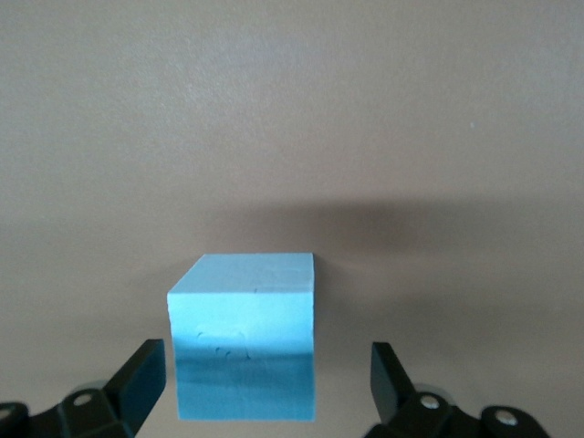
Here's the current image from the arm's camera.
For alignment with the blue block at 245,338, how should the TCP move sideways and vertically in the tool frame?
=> left by 0.9 centimetres and up by 1.6 centimetres
